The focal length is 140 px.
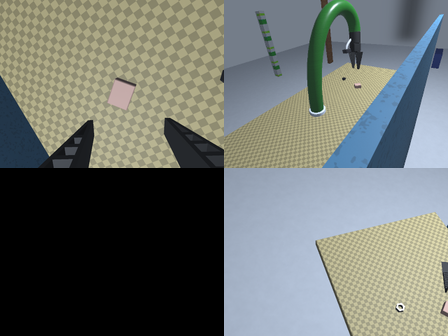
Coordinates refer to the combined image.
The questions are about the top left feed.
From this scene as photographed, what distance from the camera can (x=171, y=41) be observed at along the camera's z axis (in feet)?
0.724

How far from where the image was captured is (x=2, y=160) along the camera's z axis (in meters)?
0.361

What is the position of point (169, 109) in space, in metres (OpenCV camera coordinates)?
(0.095, 0.042, 0.236)

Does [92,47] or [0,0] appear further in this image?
[0,0]

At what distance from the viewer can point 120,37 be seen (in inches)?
9.34

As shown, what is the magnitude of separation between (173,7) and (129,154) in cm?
25.4

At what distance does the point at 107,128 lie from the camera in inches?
10.52

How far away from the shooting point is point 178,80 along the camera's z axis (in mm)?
227

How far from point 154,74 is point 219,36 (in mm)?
103

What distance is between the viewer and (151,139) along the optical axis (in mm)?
251

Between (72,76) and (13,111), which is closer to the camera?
(72,76)

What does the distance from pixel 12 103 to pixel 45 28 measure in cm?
32.2

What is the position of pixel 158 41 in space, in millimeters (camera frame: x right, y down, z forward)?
(73, -67, 225)

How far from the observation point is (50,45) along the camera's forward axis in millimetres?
268

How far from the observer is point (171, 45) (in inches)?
8.72

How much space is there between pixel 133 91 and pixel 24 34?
23.3cm

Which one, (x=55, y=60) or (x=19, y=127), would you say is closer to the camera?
(x=55, y=60)
